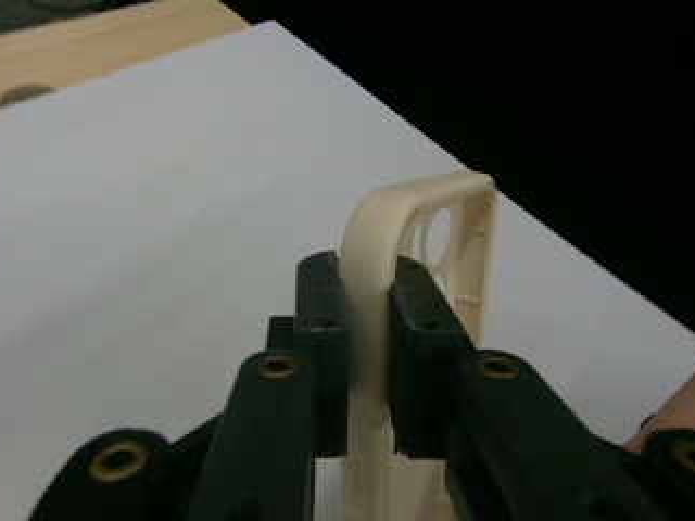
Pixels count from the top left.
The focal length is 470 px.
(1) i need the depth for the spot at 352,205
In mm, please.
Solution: Roughly 363 millimeters.
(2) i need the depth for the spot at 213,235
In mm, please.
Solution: Roughly 304 millimeters.
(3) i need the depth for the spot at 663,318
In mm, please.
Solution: Roughly 409 millimeters.
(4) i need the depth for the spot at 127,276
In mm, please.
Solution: Roughly 266 millimeters.
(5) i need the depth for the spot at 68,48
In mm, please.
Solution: Roughly 383 millimeters.
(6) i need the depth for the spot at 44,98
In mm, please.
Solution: Roughly 318 millimeters.
